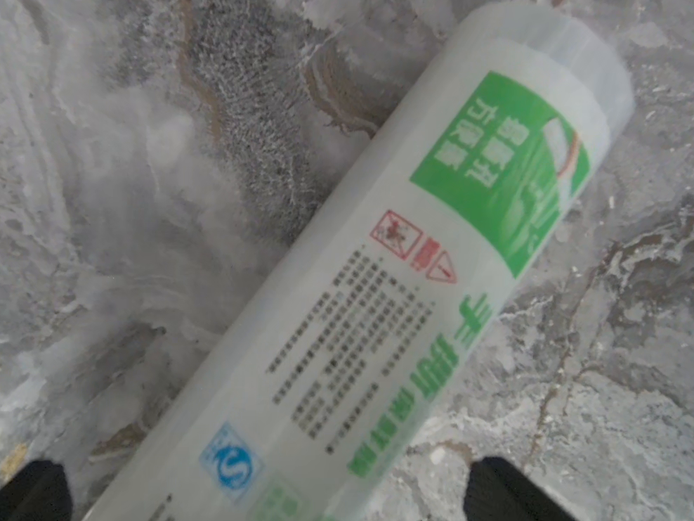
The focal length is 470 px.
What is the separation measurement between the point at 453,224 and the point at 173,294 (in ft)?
0.25

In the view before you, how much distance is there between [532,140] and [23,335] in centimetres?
13.0

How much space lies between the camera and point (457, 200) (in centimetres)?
10.2

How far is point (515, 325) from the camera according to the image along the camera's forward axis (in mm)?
167

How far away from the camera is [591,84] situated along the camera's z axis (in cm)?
11.2

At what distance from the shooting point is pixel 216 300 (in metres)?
0.13

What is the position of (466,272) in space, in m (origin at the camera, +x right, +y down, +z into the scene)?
(0.023, 0.002, 0.102)

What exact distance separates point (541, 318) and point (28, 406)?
0.16 metres

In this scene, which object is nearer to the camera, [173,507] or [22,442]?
[173,507]

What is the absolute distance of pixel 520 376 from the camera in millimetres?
169

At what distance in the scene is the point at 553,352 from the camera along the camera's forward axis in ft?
0.57

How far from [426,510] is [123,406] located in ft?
0.32

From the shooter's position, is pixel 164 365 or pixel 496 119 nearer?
pixel 496 119

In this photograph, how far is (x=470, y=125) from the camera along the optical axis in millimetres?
105

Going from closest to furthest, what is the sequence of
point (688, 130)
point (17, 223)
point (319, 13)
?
point (17, 223)
point (319, 13)
point (688, 130)

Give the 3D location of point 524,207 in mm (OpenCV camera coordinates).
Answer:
(36, -11, 106)

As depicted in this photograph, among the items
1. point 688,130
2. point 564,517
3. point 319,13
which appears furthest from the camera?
point 688,130

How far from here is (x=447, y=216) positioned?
10.1cm

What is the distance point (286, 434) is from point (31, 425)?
7.5 cm

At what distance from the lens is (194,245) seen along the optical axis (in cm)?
12.7

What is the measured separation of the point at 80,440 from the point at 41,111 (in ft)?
0.27

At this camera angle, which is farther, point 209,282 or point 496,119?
point 209,282

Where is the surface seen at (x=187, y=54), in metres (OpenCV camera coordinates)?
(-0.045, -0.054, 0.123)
